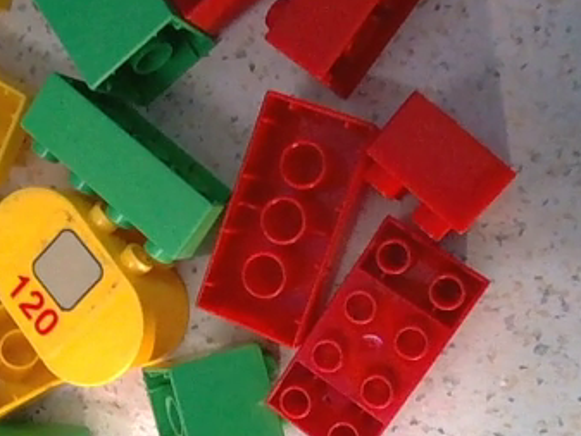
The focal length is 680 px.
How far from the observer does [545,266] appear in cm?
18.6

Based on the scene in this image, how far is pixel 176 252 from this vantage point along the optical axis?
18.3 centimetres

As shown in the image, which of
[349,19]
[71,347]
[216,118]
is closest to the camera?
[349,19]

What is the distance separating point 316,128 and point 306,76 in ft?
0.09

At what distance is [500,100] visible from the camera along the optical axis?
189 mm

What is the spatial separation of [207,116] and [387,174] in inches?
2.69

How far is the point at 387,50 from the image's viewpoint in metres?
0.20

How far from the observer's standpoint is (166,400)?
0.20 m

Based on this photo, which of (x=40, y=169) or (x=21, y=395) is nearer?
(x=21, y=395)

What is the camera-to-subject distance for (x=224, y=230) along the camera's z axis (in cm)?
18.7

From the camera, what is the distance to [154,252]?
0.617ft

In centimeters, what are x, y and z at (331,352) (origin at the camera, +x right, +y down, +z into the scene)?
(1.1, 3.6, 18.1)

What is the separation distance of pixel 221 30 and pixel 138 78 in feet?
0.10

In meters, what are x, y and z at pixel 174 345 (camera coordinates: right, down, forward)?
(-0.037, 0.040, 0.211)

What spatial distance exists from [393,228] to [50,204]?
0.321ft

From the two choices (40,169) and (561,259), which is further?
(40,169)

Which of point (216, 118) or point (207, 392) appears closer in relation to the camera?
point (207, 392)

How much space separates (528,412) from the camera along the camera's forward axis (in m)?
0.19

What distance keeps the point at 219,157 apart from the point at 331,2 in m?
0.06

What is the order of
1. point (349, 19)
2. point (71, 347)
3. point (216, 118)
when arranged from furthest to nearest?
1. point (216, 118)
2. point (71, 347)
3. point (349, 19)

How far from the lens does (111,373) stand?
0.615ft

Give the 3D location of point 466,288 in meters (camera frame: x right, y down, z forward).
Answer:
(0.045, 0.018, 0.175)

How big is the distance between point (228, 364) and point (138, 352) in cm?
2.6
